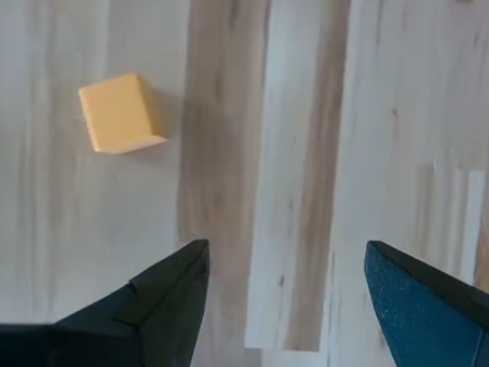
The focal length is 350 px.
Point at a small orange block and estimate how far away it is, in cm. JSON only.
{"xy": [119, 100], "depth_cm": 16.1}
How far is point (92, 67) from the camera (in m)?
0.186
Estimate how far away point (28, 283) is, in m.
0.191
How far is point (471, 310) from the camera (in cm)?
6.5
